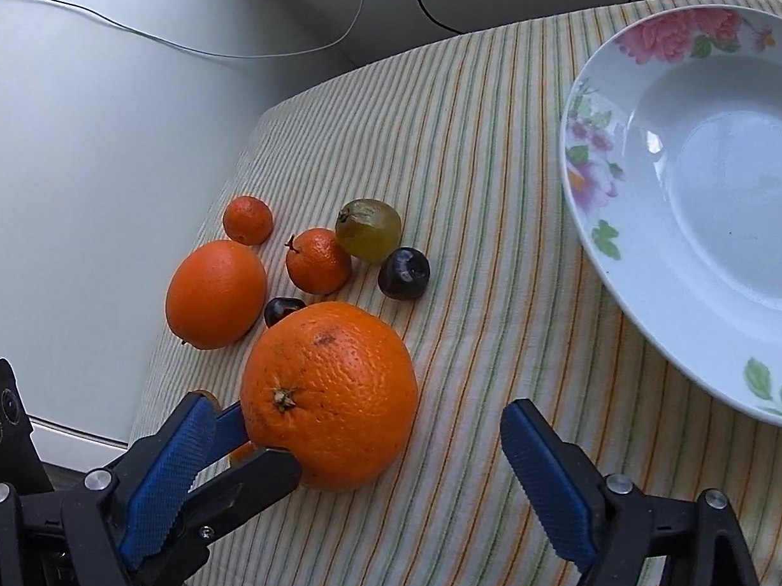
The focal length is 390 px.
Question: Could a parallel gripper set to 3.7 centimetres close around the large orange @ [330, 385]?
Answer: no

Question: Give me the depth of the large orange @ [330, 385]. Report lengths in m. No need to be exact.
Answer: roughly 0.14 metres

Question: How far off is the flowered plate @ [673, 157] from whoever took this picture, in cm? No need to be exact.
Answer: roughly 12 centimetres

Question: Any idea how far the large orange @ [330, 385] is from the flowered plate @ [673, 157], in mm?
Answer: roughly 174 millimetres

